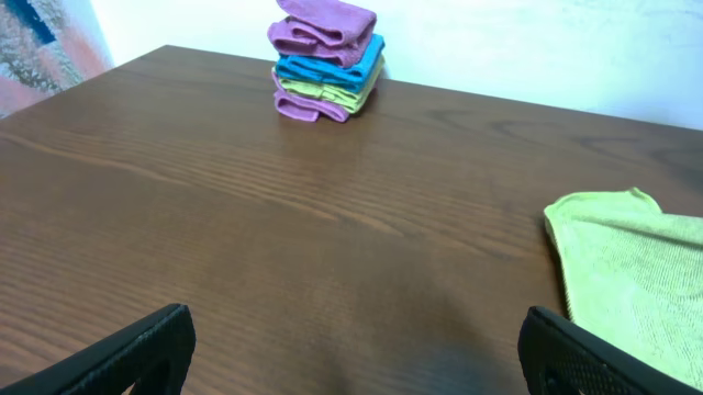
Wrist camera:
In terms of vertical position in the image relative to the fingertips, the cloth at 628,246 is further up.
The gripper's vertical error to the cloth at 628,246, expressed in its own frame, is 4.5 inches down.
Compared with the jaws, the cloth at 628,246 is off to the right.
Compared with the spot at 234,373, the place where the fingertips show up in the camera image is higher.
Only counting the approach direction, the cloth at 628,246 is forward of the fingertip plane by 8.2 inches.
